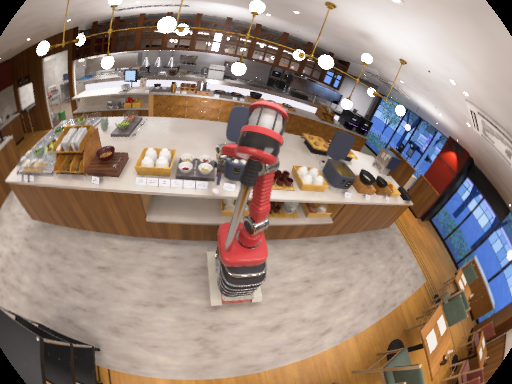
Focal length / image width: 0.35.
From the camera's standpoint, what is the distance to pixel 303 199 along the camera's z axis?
1.67m

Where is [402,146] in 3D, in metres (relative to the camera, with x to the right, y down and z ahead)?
(4.305, -1.337, 3.961)

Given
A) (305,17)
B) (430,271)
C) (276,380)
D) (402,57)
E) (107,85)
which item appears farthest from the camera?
(107,85)

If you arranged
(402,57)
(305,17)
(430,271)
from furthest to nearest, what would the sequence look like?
1. (430,271)
2. (305,17)
3. (402,57)

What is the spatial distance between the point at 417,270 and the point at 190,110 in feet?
19.61

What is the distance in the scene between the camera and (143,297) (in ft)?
4.31

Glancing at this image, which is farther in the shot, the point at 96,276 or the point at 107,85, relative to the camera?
the point at 107,85

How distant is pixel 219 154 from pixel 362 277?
8.354 ft

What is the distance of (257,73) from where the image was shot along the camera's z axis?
19.248 feet

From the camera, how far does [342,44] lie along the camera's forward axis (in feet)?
6.48

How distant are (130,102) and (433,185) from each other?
8.19 metres

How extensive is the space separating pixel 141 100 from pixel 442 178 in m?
8.07

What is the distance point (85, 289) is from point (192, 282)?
1.25 meters

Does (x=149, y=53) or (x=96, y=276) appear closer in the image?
(x=96, y=276)

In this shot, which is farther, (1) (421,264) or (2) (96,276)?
(1) (421,264)

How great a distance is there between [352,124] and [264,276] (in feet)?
16.18

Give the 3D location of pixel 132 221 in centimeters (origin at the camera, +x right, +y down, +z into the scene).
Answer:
(-121.0, 28.9, 146.7)

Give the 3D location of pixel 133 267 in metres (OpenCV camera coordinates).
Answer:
(-1.296, 0.799, 1.487)

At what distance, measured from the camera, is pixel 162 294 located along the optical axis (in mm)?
1411

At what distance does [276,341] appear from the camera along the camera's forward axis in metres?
1.35

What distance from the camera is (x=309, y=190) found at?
1786 millimetres

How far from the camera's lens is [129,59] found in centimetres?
267.6

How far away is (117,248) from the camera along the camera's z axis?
1552 mm
